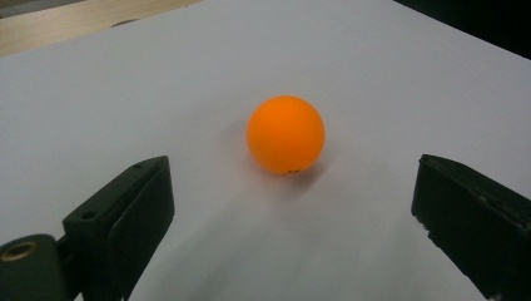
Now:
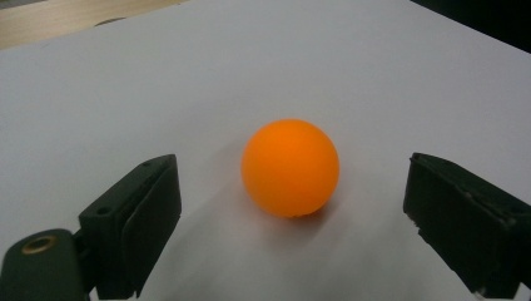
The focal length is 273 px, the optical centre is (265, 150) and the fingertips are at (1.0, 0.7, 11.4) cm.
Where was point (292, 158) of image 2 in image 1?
[287, 125]
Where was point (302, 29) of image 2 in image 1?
[298, 28]
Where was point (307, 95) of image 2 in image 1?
[302, 84]
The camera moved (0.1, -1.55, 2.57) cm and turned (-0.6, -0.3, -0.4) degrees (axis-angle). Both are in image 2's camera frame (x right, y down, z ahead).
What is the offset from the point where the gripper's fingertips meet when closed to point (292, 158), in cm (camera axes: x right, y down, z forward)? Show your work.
Same point in image 1: (287, 125)
Lens distortion: small
Without the rotation = (287, 125) rotated by (0.6, 0.3, 0.4) degrees = (289, 122)
Shift in y = 122 - 158 = -36 px
Pixels from centre = 122 - 150 = -28 px
Depth = (focal length * move down - pixels from centre * move ahead) / shift = (273 * (-1.55) - (-28) * 2.57) / (-36) = (-423.15 - (-71.96)) / (-36) = -351.19 / (-36) = 9.8 cm
Right of the camera = (x - centre x) * depth / focal length = (292 - 265) * 9.8 / 273 = 1.0 cm
Down from the camera = (y - centre y) * depth / focal length = (158 - 150) * 9.8 / 273 = 0.3 cm
Offset = (right, down, depth) - fingertips = (1.0, 0.3, 9.8) - (1.0, 0.7, 11.4) = (0.0, -0.4, -1.6) cm
Between the fingers? yes
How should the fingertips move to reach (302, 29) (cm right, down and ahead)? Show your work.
Same point in image 1: (298, 28)
Lens distortion: small
Without the rotation = (298, 28) rotated by (0.6, 0.3, 0.4) degrees = (300, 25)
Shift in y = 25 - 29 = -4 px, too small to triangulate
Depth by eye ≈ 22.3 cm
Right of the camera = (x - centre x) * depth / focal length = (302 - 265) * 22.3 / 273 = 3.0 cm
Down from the camera = (y - centre y) * depth / focal length = (29 - 150) * 22.3 / 273 = -9.9 cm
Offset = (right, down, depth) - fingertips = (3.0, -9.9, 22.3) - (1.0, 0.7, 11.4) = (2.0, -10.6, 10.9) cm
Between the fingers? no
